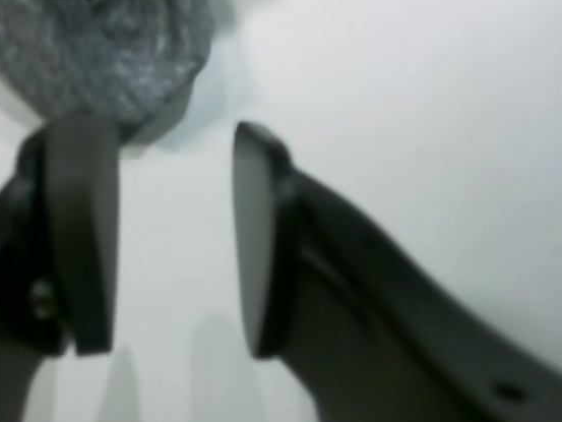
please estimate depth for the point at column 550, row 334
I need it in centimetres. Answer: 22.6 centimetres
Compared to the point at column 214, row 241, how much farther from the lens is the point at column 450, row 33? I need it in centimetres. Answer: 3.0 centimetres
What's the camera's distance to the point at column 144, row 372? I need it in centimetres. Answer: 17.9 centimetres
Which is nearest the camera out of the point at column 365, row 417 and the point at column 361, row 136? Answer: The point at column 365, row 417
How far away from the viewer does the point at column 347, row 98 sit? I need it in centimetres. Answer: 20.4 centimetres
